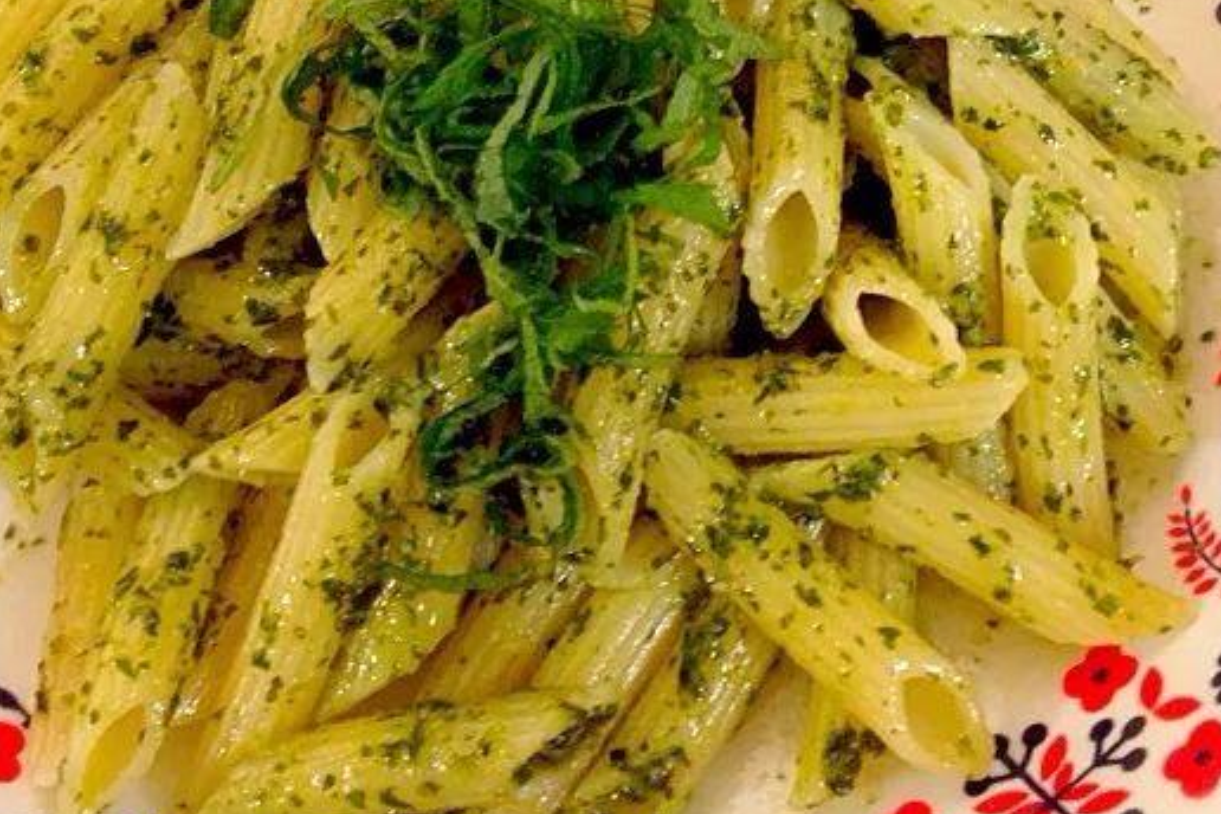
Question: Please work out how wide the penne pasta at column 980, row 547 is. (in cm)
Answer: Somewhere near 1.1 cm.

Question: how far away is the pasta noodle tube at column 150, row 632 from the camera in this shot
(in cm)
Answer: Roughly 30.6 cm from the viewpoint.

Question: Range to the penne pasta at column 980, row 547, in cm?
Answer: Roughly 30.7 cm from the viewpoint.

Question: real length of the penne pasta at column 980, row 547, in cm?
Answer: Probably 5.2 cm.

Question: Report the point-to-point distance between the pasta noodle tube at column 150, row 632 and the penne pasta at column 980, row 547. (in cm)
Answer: Around 10.1 cm.

